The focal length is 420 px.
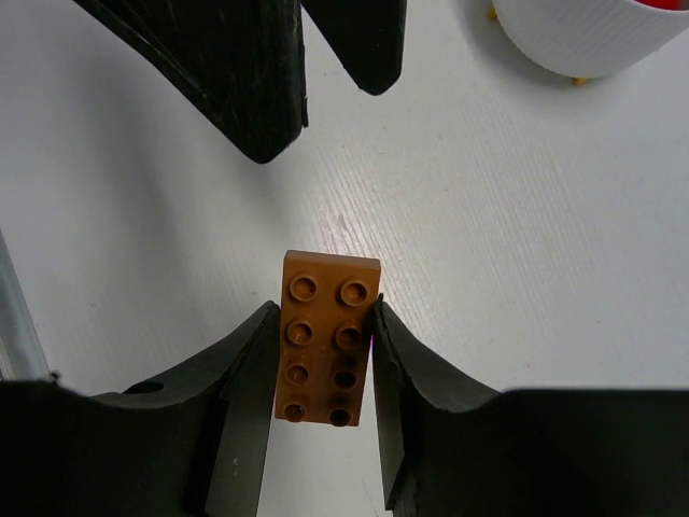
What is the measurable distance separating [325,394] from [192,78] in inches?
4.28

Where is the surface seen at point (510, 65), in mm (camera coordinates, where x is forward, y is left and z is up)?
(336, -133, 161)

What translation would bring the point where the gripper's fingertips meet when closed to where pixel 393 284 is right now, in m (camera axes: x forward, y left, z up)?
(0.150, -0.041, 0.002)

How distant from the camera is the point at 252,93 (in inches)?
3.07

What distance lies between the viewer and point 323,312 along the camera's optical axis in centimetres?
13.8

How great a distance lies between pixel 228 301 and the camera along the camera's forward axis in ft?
0.922

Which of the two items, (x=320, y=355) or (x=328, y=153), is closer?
(x=320, y=355)

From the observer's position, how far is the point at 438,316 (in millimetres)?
302

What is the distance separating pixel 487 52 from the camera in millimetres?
334

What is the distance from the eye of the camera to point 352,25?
13.8 cm

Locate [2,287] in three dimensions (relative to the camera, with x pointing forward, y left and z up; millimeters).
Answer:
(262, 215, -14)

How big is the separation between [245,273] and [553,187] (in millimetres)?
244

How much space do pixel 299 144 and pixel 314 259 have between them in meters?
0.187

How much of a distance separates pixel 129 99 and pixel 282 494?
285 mm

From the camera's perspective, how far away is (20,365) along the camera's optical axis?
0.258 meters

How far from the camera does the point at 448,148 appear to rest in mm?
319

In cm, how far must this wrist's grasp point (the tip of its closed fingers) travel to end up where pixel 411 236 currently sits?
17.0

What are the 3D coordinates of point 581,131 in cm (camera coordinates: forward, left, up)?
(33.8, -19.2, 10.8)

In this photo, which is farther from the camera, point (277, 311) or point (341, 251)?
point (341, 251)

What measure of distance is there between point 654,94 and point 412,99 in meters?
0.214

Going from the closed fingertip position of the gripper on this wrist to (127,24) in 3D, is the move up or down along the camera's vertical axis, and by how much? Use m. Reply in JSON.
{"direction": "up", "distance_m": 0.060}

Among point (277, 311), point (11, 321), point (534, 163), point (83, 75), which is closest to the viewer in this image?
point (277, 311)

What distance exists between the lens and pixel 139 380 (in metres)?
0.267

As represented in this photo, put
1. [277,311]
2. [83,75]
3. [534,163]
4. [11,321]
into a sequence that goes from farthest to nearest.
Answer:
1. [534,163]
2. [83,75]
3. [11,321]
4. [277,311]

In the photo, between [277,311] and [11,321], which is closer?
[277,311]

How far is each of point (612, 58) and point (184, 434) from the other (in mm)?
356

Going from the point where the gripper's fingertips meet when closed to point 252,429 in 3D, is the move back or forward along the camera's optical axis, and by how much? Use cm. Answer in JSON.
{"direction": "back", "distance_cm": 4.7}
